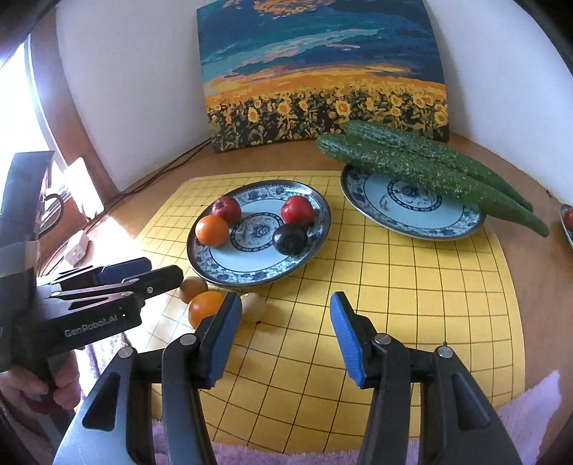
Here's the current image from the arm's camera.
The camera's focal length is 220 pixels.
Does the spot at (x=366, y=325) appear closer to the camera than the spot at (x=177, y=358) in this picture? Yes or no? no
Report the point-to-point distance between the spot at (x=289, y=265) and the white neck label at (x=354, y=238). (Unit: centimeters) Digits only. white neck label not found
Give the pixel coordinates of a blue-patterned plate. (x=229, y=275)
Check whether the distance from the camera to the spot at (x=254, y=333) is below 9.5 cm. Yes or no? no
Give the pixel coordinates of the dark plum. (x=290, y=239)
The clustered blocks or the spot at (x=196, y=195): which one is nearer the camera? clustered blocks not found
